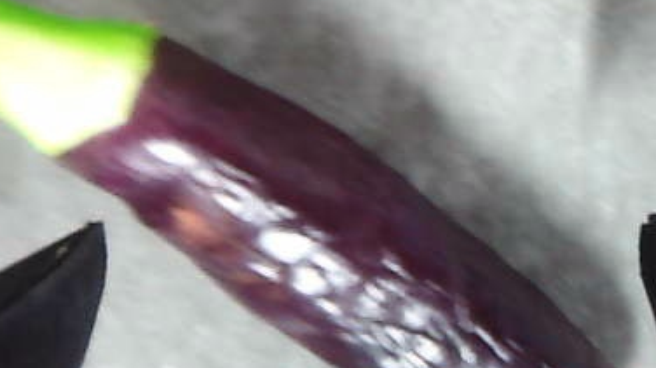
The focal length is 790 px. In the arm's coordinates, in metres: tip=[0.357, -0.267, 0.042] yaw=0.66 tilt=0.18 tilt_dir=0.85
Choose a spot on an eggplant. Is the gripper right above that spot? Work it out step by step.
Eggplant: at (363, 295)
Going straight down, the gripper lands at: (373, 239)
Offset right in the image ≈ -0.002 m
Offset up in the image ≈ -0.009 m
Image right, in the arm's axes = (cos(yaw), sin(yaw)) = (cos(0.66), sin(0.66)) = (0.790, 0.613)
Image up, in the arm's axes = (-sin(yaw), cos(yaw)) = (-0.613, 0.790)
Move = offset right × image right + offset up × image up = -0.002 × (0.790, 0.613) + (-0.009) × (-0.613, 0.790) = (0.004, -0.008) m
Target = tip + move = (0.357, -0.267) + (0.004, -0.008) = (0.361, -0.275) m
Length of the move = √(0.004² + (-0.008)²) = 0.009 m
Lined up (within 0.02 m)? 0.009 < 0.02, so yes
